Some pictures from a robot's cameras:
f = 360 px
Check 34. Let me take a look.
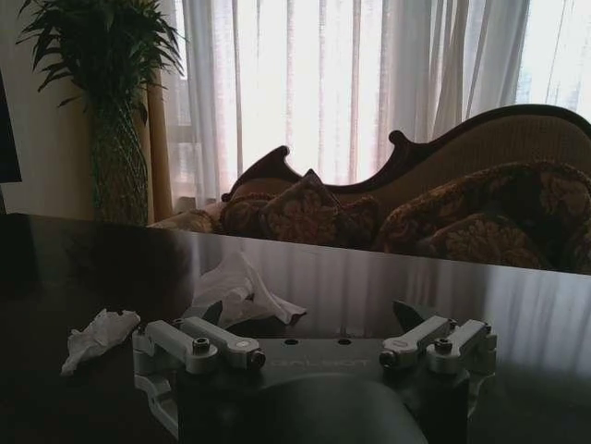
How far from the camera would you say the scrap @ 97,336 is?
approx. 0.27 m
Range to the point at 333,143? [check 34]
approx. 2.32 m
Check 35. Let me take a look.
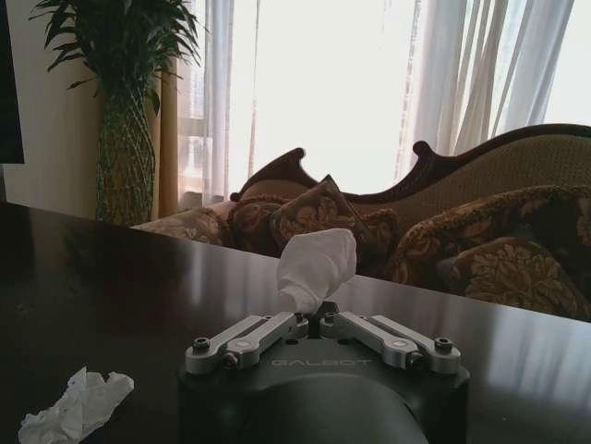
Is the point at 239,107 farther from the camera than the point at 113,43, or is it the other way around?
the point at 239,107
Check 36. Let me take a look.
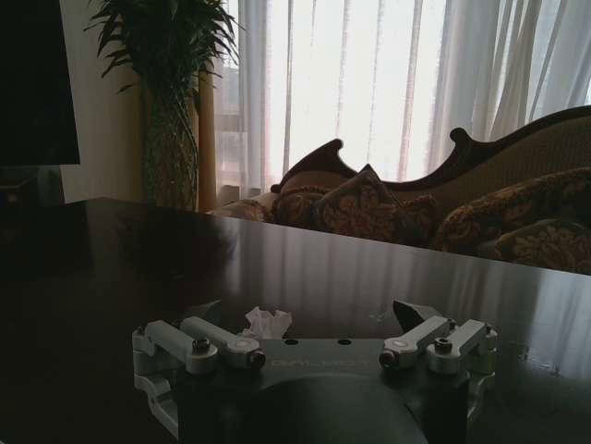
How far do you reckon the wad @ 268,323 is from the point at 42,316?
approx. 0.20 m
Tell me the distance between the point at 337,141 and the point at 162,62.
approx. 0.99 m
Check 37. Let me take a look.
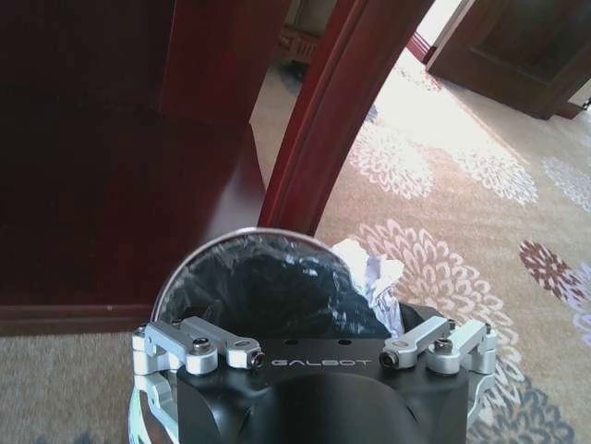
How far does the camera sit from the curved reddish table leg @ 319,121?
approx. 0.37 m
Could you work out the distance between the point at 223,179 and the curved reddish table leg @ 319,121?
approx. 0.31 m
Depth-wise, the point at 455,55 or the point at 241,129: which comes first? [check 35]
the point at 455,55
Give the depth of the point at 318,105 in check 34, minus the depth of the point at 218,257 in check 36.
1.85 m
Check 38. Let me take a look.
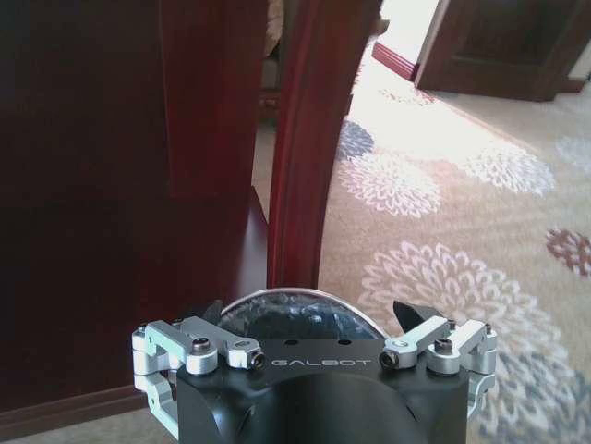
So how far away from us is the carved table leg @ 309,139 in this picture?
approx. 0.39 m
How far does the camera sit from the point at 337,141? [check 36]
approx. 1.80 m
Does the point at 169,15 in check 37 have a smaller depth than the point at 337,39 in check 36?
yes
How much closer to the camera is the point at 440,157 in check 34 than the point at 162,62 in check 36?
0.30 m
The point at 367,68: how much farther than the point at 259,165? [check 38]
approx. 0.93 m
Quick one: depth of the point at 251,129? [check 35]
approx. 2.40 m
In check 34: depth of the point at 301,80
approx. 2.29 m
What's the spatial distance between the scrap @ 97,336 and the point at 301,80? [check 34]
approx. 2.26 m
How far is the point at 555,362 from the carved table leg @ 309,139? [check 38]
approx. 0.69 m
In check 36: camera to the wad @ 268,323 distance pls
approx. 0.28 m
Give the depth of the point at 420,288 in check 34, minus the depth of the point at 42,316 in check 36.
0.08 m
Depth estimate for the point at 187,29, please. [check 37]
approx. 0.59 m
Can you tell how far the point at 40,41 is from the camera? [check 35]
approx. 2.17 m
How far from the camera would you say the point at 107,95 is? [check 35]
approx. 1.81 m
